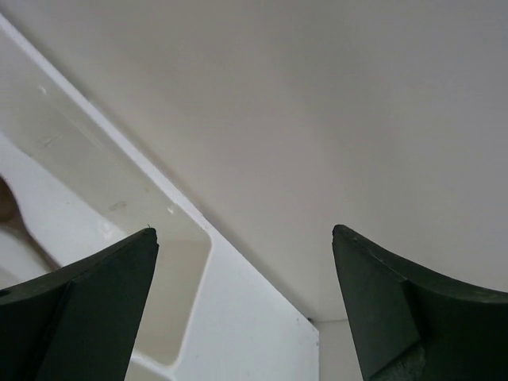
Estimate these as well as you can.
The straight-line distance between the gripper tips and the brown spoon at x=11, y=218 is 21.3 cm.
